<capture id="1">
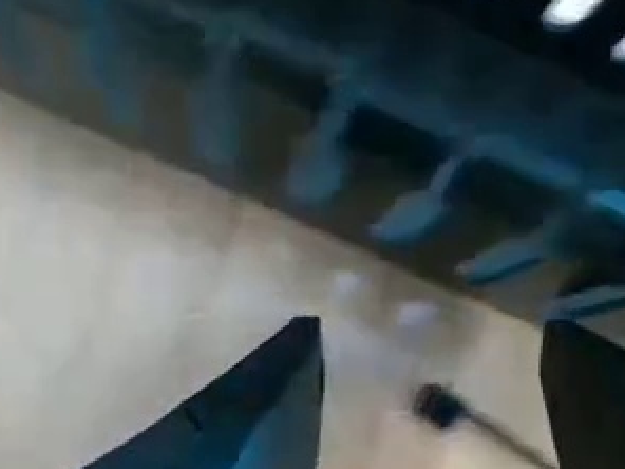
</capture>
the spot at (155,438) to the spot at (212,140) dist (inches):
1.9
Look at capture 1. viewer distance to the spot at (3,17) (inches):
3.7
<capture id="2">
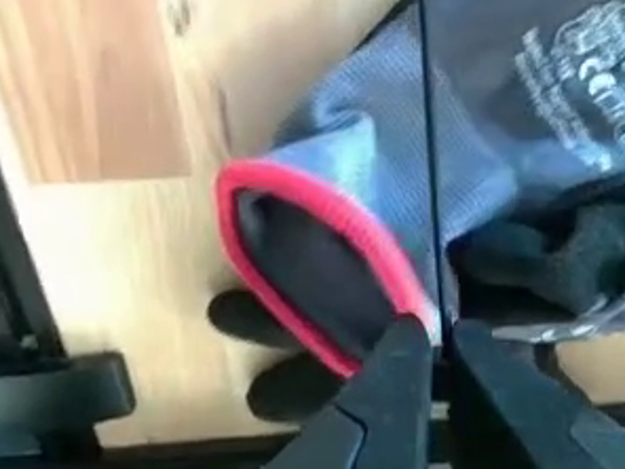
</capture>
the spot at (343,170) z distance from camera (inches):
6.2
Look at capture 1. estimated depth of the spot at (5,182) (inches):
4.5
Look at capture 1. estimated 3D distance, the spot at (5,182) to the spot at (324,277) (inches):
2.1
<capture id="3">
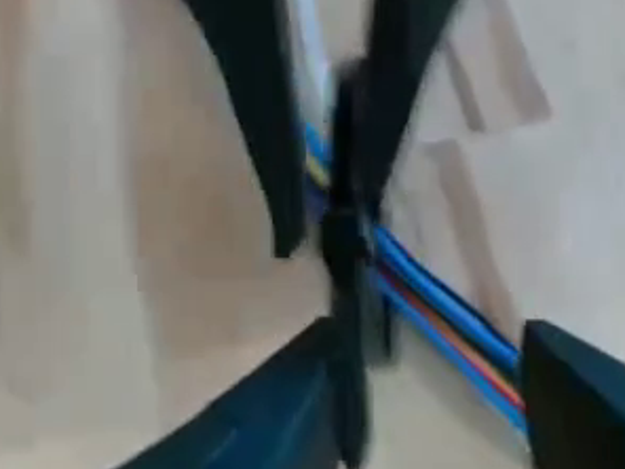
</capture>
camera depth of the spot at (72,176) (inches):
8.3
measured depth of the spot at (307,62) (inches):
8.8
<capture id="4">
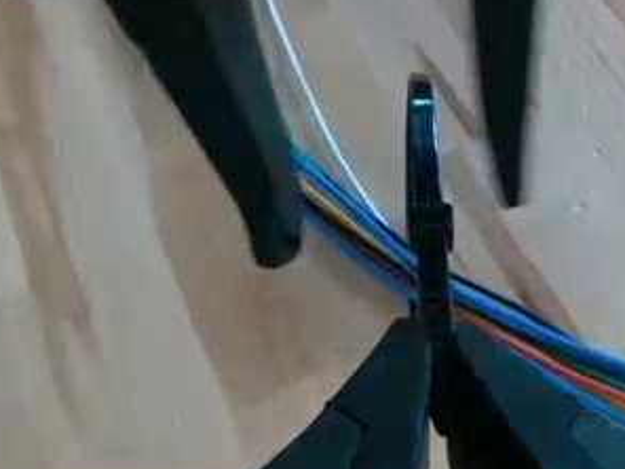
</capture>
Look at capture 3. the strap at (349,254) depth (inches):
5.2
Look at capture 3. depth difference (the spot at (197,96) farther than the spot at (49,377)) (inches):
1.2
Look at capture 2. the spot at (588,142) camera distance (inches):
6.7
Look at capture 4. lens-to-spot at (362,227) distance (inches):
8.5
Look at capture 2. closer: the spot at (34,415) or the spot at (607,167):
spot at (607,167)
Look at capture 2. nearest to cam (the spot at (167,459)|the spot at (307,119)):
spot at (307,119)
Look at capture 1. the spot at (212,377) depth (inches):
4.3
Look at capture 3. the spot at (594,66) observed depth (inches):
8.6
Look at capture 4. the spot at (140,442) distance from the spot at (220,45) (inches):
5.2
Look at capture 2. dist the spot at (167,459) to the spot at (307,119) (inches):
5.8
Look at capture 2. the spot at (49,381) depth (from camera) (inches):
9.4
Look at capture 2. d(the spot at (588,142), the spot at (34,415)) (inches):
8.0
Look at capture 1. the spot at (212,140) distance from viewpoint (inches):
4.0
